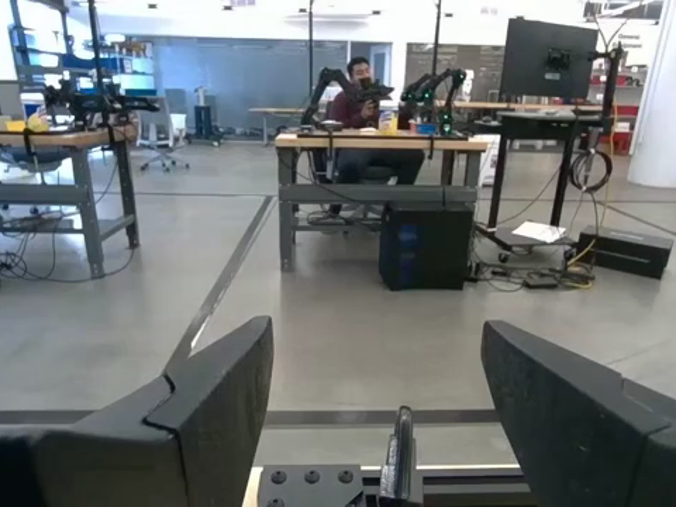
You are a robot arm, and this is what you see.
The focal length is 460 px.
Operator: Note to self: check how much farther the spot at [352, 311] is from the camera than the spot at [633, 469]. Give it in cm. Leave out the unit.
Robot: 230
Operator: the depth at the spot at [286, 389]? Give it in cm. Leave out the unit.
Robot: 175
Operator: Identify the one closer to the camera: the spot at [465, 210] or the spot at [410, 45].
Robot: spot at [465, 210]
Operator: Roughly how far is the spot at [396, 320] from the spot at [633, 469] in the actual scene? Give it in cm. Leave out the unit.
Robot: 226
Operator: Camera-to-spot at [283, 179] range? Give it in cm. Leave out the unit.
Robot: 275
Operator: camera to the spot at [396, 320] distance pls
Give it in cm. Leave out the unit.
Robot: 229
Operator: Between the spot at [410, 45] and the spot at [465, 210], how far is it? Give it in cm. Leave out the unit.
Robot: 300
